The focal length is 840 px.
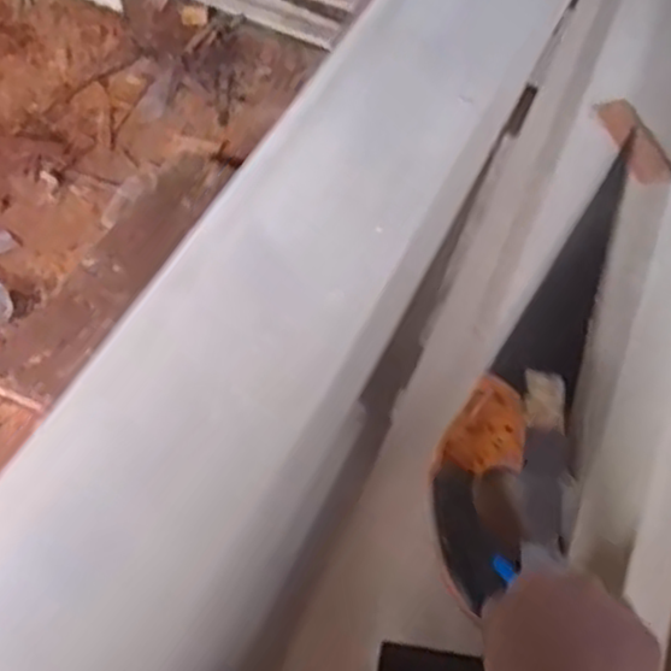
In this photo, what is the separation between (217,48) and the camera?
7.771ft

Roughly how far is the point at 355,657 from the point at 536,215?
1.459 feet

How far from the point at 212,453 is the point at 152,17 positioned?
7.107 feet

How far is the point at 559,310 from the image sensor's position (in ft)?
2.239

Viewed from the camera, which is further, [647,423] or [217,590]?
[647,423]

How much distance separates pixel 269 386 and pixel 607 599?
26.0 centimetres

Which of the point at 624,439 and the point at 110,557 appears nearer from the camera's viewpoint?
the point at 110,557

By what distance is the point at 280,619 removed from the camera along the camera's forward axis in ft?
1.784

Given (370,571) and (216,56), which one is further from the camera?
(216,56)

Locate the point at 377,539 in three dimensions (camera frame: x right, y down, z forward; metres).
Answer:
(0.029, 0.140, 0.566)

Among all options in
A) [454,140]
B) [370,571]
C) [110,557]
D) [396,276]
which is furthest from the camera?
[454,140]

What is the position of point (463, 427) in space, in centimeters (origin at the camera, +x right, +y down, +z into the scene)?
(9.4, 6.8, 61.2)

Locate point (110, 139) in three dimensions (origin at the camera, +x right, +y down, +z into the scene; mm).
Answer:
(-563, -489, 2144)

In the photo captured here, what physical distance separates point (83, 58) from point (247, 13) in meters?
0.469

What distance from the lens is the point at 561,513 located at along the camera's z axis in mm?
543

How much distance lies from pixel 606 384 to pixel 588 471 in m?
0.080

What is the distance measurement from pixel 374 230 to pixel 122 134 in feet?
5.448

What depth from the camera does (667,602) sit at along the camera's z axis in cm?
49.1

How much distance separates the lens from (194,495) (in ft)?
1.691

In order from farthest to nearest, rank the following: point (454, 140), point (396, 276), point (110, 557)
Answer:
point (454, 140) > point (396, 276) > point (110, 557)

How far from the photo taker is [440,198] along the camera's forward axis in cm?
70.2

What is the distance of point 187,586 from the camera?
502 millimetres

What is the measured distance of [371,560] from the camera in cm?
55.7
